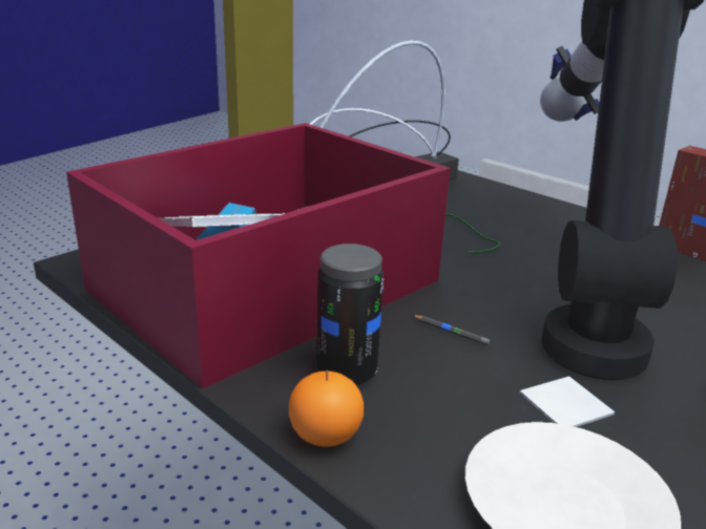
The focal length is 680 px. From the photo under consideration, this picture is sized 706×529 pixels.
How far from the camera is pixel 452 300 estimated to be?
0.934 meters

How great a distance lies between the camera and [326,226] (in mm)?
782

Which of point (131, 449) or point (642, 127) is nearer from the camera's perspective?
point (642, 127)

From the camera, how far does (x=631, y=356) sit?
0.769 meters

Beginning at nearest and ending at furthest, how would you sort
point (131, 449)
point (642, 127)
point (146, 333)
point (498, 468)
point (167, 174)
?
point (498, 468)
point (642, 127)
point (146, 333)
point (167, 174)
point (131, 449)

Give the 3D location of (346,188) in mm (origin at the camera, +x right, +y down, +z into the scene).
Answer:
(-11, -119, 1056)

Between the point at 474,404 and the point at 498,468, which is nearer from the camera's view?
the point at 498,468

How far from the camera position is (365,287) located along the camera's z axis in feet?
2.272

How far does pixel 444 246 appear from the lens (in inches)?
43.15

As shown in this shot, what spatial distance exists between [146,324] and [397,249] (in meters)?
0.332

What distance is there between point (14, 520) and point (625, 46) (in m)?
1.652

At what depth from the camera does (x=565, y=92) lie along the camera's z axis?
1.073m

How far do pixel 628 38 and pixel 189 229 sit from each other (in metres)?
0.627

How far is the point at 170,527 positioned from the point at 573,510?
1.267 m

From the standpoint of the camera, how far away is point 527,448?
2.148 feet

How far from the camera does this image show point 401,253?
2.959ft

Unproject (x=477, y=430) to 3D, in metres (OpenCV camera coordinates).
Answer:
(0.126, 0.169, 0.692)
